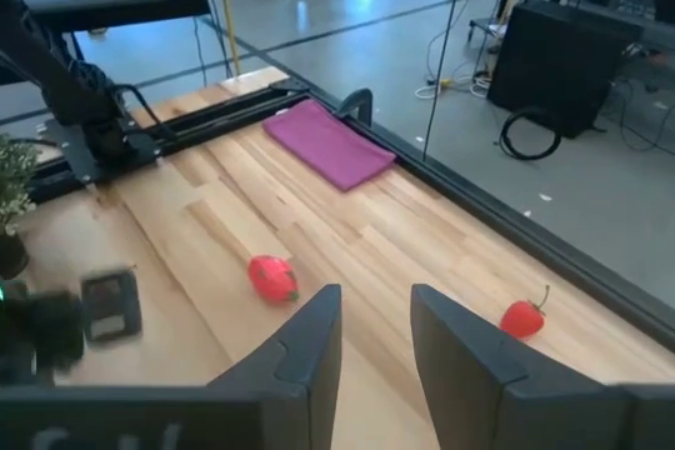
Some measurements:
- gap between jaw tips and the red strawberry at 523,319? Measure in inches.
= 15.8
